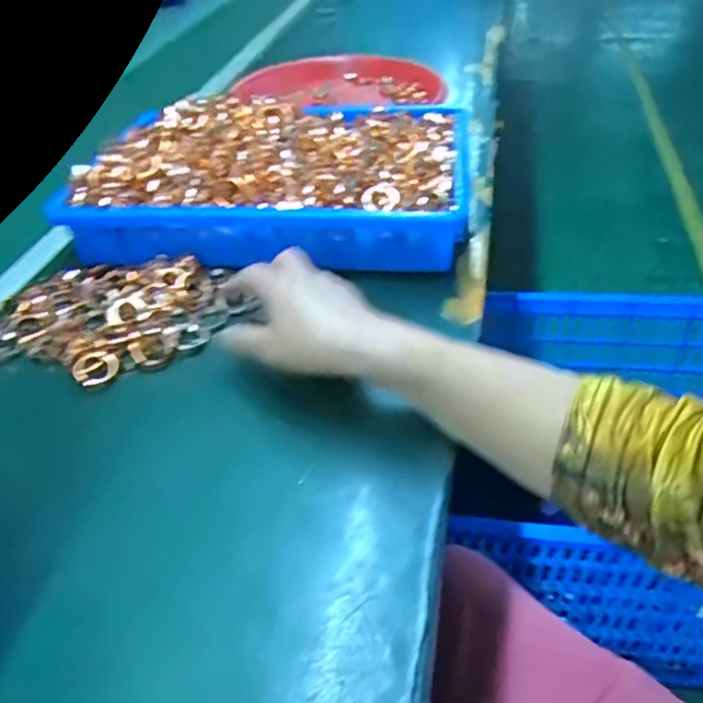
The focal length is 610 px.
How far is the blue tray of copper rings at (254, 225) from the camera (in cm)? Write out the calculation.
Edges: (48, 201), (469, 198)
True span ≈ 40.9 cm
Span in the image = √((469 − 48)² + (201 − 198)²) = 421 px
Distance = focal length × true span / span in the image = 610 × 40.9 / 421 = 59.3 cm
